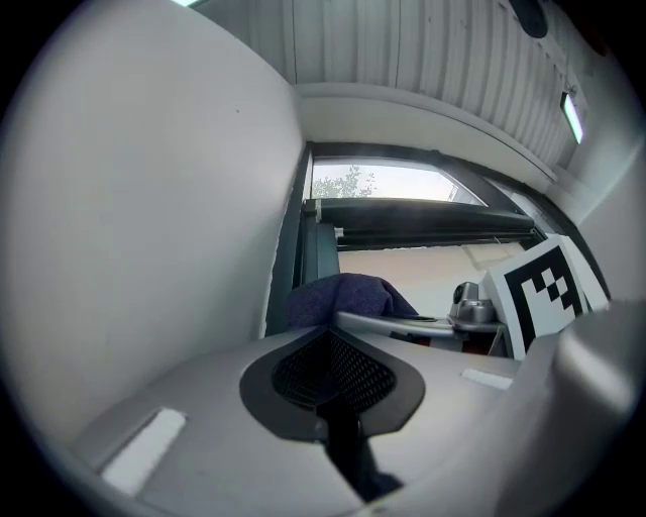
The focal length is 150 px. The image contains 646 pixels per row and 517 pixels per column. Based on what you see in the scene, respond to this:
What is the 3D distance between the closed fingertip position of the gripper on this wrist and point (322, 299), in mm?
31

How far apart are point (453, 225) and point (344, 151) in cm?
87.8

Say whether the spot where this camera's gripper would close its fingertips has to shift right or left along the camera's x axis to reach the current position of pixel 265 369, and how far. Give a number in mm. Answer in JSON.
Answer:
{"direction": "left", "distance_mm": 34}

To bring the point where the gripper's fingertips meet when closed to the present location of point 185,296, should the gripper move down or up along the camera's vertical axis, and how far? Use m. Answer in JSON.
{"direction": "up", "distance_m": 0.031}

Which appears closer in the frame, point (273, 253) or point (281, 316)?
point (281, 316)

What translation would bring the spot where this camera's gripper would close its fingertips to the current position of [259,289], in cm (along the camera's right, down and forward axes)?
(-8.4, -1.4, 5.8)

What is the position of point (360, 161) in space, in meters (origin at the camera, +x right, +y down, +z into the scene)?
(0.244, -0.648, 0.934)

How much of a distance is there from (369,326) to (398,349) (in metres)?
0.037

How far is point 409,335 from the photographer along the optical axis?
0.085m

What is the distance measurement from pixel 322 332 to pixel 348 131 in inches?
44.68

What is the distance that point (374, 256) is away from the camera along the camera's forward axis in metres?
0.343

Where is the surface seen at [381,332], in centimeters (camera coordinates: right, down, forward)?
(4.0, 5.5, 9.8)

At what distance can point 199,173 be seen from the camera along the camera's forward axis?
7.4 centimetres

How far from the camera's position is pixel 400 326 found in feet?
0.296

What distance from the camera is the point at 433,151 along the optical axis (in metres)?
0.888

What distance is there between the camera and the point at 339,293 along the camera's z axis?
0.140 meters

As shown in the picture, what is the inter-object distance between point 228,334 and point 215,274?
49mm

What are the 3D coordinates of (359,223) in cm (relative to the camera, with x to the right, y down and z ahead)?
(6.7, -6.2, 28.8)

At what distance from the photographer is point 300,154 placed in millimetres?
566

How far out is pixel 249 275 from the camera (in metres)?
0.148

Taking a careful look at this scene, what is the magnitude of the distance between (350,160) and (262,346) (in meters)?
1.120

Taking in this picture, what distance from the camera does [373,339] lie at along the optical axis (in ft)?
0.273

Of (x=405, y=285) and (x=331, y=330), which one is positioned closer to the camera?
(x=331, y=330)

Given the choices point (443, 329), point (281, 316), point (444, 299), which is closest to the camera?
point (443, 329)

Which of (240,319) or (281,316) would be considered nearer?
(240,319)

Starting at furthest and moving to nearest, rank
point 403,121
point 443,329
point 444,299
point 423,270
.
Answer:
point 403,121 → point 423,270 → point 444,299 → point 443,329

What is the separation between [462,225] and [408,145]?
0.948 metres
